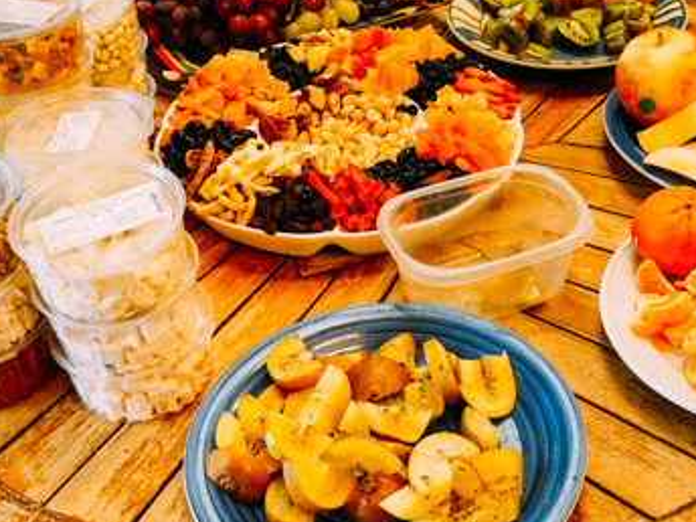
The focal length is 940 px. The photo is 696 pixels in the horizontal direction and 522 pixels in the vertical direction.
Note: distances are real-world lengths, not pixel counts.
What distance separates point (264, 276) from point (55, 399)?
292 millimetres

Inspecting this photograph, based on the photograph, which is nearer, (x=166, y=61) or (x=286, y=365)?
(x=286, y=365)

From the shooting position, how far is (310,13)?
1.68 meters

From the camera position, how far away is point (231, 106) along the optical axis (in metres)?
1.38

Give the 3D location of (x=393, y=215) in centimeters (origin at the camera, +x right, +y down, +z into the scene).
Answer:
(6, -6, 114)

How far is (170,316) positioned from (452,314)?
0.98 feet

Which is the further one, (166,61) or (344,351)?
(166,61)

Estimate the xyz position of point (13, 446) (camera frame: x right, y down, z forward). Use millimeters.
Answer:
(-345, 192, 1027)

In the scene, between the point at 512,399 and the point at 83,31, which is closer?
the point at 512,399

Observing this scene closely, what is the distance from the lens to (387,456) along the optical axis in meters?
0.87

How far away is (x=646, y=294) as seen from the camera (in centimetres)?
107

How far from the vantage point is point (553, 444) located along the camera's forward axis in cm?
90

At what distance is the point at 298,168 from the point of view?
4.11ft

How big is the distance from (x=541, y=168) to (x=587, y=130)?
0.32 meters

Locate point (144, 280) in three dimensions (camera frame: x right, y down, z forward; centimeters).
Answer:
(-20, 2, 97)

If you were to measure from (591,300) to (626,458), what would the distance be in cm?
25

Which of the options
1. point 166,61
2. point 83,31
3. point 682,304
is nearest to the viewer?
point 682,304

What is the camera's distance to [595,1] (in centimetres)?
160

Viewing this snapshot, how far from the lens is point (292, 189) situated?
1231mm

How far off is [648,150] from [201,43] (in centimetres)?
77

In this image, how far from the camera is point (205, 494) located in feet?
2.90

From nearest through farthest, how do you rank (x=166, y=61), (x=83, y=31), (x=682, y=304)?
(x=682, y=304)
(x=83, y=31)
(x=166, y=61)

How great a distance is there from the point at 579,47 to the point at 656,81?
0.27m
